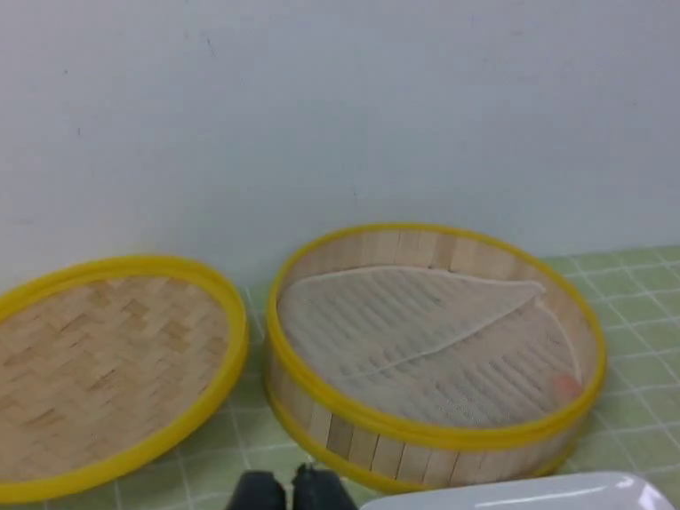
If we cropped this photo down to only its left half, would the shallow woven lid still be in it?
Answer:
yes
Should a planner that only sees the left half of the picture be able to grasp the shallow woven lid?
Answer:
yes
